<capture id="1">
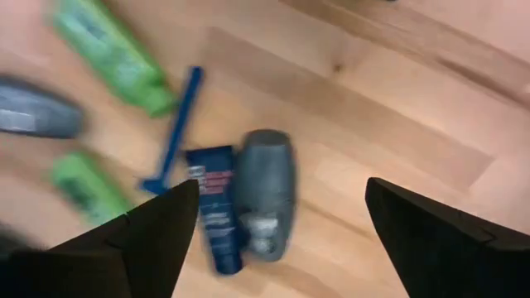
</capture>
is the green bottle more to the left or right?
left
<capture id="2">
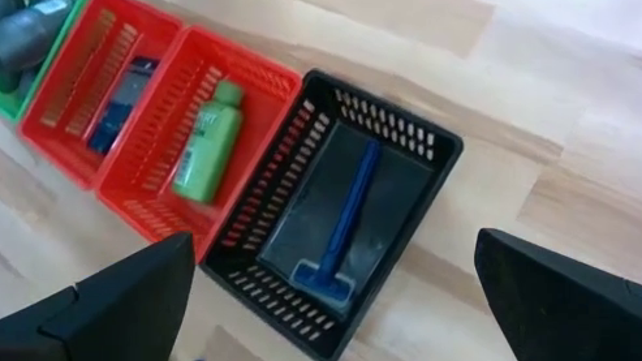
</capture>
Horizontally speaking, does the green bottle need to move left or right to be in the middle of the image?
right
